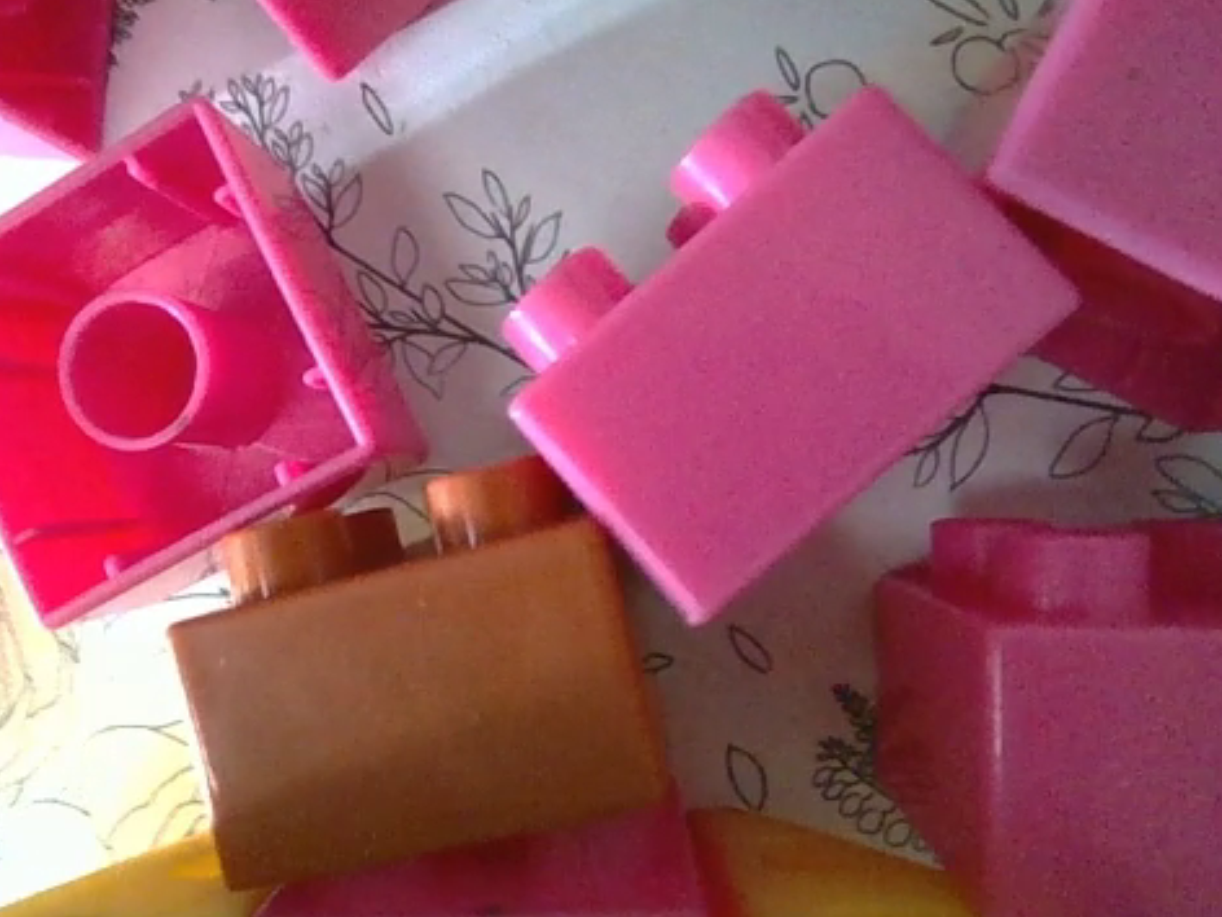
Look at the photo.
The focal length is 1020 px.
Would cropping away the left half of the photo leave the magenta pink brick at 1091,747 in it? Yes
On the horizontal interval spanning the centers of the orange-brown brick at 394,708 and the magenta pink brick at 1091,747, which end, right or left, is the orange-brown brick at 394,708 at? Left
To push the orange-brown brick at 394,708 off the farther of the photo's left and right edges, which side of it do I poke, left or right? Left
